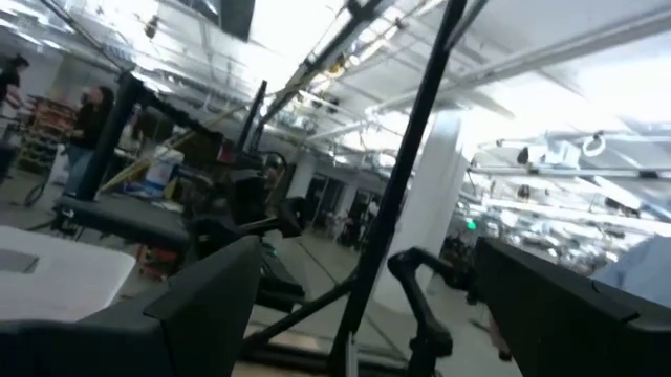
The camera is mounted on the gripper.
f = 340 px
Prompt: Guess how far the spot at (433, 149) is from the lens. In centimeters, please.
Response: 410

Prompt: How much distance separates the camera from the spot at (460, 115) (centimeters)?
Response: 407

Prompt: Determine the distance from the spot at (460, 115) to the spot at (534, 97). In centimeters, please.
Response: 78

